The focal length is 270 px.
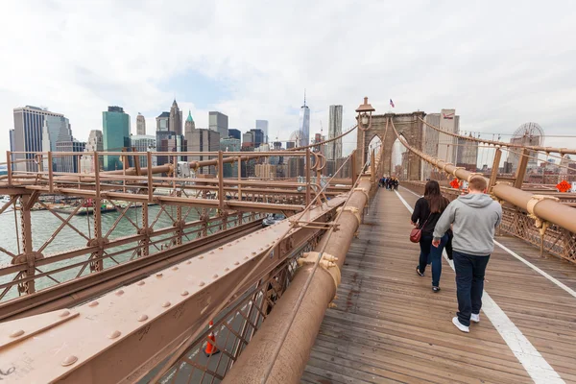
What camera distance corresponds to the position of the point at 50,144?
67938 mm

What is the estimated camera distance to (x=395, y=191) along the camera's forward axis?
25094 mm

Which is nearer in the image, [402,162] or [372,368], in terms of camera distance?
[372,368]

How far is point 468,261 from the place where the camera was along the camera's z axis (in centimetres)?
308

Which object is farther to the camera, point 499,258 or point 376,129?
point 376,129

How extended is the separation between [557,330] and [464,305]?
1104 millimetres

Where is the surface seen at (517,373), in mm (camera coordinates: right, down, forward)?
(2086, 1651, 2447)

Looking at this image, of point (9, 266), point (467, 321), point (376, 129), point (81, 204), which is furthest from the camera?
point (376, 129)

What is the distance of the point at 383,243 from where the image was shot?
21.7ft

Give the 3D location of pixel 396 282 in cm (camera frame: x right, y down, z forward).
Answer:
(176, 147, 436)

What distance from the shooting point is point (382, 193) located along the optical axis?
74.2 feet

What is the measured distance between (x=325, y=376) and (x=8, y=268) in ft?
29.8

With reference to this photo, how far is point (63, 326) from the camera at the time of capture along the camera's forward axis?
3.52ft

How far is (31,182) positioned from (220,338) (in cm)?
927

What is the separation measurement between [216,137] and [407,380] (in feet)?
194

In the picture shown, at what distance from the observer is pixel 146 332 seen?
3.84 ft

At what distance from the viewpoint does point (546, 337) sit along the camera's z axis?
9.72 ft

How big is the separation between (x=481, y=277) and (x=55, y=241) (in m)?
35.4

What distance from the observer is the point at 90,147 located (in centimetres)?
2856

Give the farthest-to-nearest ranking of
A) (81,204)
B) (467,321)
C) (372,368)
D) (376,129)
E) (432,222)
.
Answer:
(376,129)
(81,204)
(432,222)
(467,321)
(372,368)

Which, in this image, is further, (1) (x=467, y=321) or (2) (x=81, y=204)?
(2) (x=81, y=204)

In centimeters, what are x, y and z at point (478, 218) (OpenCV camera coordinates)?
(212, 29, 300)

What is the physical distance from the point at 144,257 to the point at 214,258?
9.22 meters
